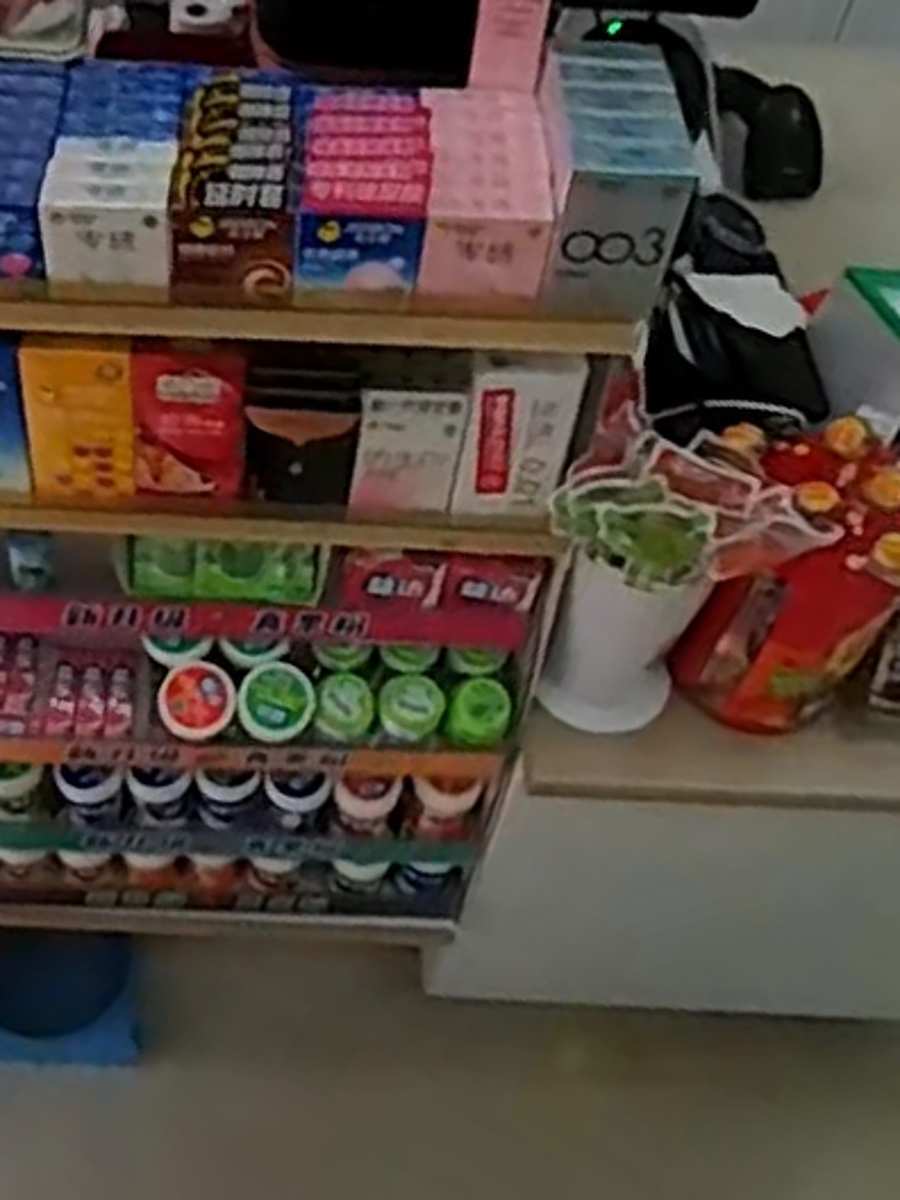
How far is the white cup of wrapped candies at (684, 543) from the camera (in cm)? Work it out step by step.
Edges: (757, 467), (538, 699)
Actual size ≈ 20.9 cm
Apparent size = √((757 − 538)² + (699 − 467)²) = 319 px
Focal length ≈ 1340 px
Depth = focal length × actual size ÷ apparent size = 1340 × 20.9 ÷ 319 = 87.8 cm
